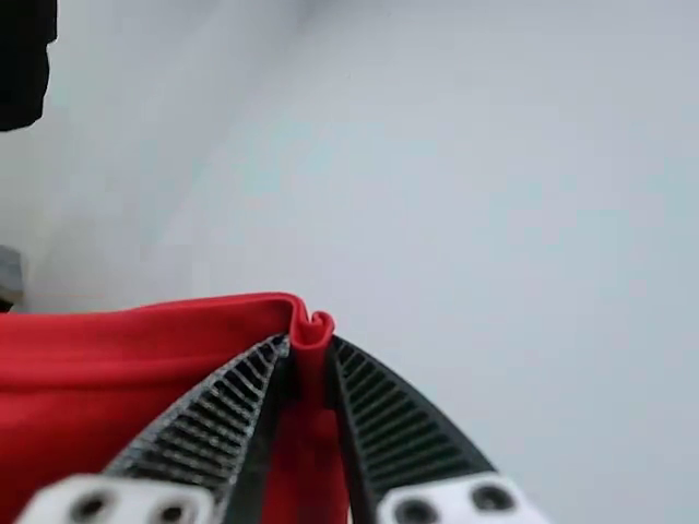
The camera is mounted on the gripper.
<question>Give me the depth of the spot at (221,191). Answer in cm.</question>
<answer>That's 82.2 centimeters.</answer>
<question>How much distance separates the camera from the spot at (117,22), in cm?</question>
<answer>98.2 centimeters, roughly.</answer>
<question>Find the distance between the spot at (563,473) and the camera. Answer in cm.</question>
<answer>Estimated at 47.2 centimeters.</answer>
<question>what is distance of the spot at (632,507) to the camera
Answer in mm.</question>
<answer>About 439 millimeters.</answer>
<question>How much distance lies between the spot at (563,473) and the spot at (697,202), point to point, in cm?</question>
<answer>Looks like 29.7 centimeters.</answer>
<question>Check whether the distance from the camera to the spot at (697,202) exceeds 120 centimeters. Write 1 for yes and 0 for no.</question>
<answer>0</answer>
